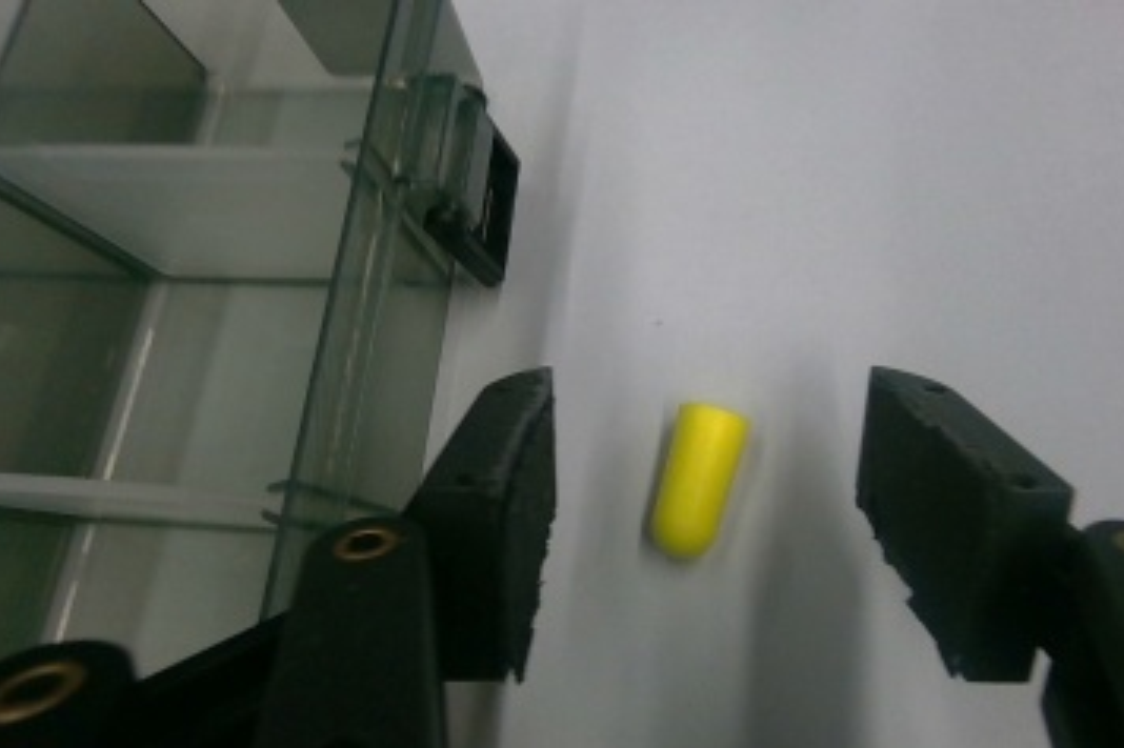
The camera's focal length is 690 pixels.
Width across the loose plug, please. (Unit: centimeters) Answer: 1.1 cm.
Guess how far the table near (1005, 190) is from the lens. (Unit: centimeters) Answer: 13.5 cm.
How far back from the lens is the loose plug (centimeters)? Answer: 11.2 cm.
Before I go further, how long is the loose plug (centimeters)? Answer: 2.5 cm.
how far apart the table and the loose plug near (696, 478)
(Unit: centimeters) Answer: 8.5 cm.
